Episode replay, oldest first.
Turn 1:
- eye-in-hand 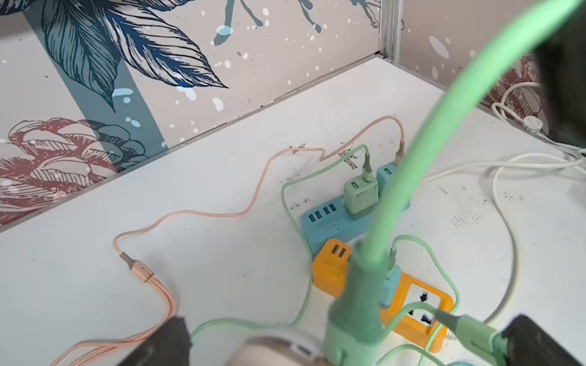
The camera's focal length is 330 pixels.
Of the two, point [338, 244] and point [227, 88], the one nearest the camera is point [338, 244].
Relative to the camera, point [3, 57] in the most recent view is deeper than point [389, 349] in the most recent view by 12.8 cm.
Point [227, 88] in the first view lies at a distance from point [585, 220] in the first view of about 63.3 cm.
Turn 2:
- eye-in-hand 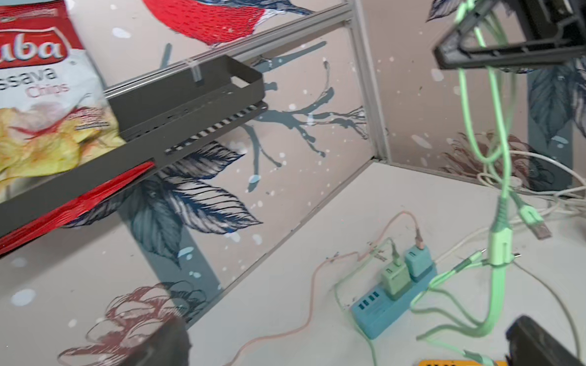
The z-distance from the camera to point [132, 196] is 64.8 cm.
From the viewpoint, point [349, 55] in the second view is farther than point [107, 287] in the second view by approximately 23.0 cm.
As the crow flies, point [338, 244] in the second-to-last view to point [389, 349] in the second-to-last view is 11.9 cm.
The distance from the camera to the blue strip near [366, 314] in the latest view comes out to 54.5 cm.
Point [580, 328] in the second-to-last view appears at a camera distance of 33.5 cm.
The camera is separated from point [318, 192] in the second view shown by 91.8 cm.
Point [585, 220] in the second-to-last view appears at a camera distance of 41.3 cm.
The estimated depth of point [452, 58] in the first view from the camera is 68.4 cm.
